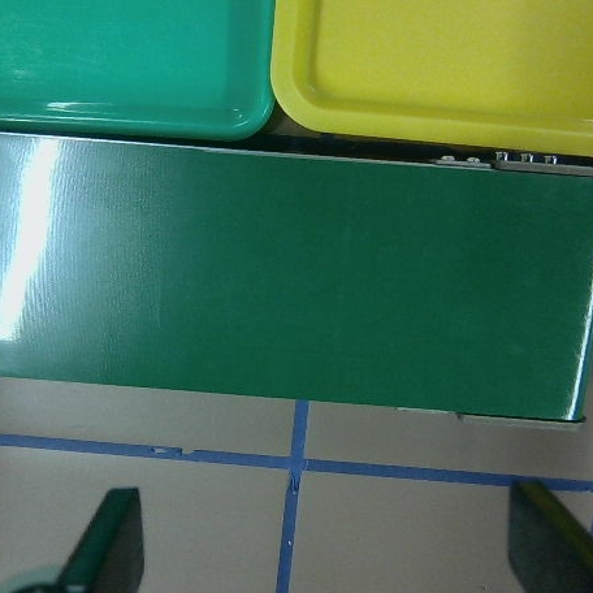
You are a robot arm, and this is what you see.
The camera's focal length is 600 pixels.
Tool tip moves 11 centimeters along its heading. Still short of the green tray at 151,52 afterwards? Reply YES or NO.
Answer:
YES
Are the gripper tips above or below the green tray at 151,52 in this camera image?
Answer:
below
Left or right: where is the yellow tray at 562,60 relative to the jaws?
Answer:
right
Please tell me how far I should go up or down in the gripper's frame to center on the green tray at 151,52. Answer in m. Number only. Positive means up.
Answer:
0.182
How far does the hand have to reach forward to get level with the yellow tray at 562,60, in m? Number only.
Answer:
0.260
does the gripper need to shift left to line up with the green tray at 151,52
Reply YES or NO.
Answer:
YES
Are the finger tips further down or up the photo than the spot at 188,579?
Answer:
up
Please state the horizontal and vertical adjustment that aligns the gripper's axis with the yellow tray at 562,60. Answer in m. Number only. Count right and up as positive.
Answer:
0.176, 0.176
